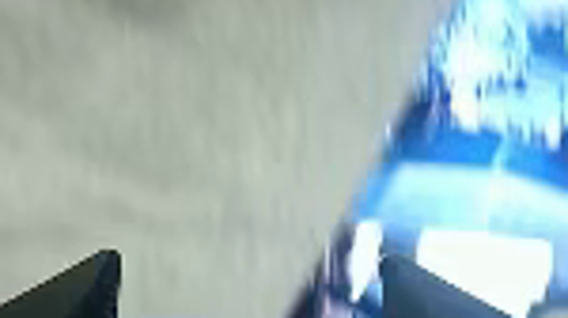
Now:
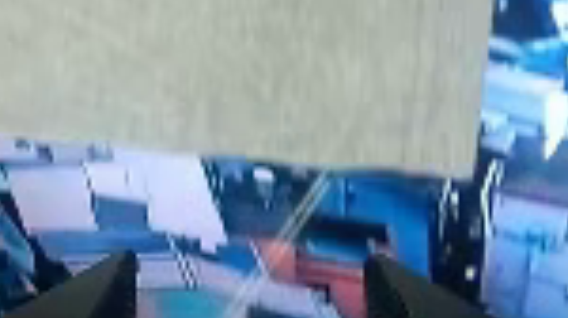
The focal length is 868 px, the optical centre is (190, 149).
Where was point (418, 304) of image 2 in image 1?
on the gripper
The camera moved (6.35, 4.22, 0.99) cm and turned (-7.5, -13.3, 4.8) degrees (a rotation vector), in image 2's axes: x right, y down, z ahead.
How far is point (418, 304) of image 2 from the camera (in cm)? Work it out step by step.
Same point in image 1: it moves with the camera, so can't triangulate
Estimated depth ≈ 13.9 cm
